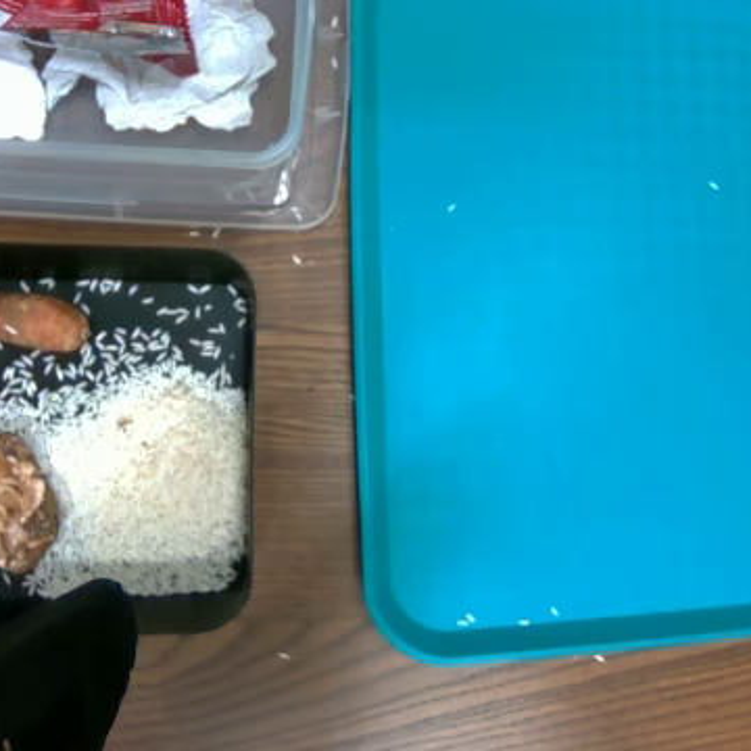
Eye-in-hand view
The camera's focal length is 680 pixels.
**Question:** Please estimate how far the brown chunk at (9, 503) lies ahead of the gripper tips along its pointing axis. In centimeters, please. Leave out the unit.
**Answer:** 19.7

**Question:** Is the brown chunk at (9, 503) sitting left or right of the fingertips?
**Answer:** left

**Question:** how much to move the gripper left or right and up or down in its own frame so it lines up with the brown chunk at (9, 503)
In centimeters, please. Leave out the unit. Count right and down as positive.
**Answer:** (-21.9, 12.8)

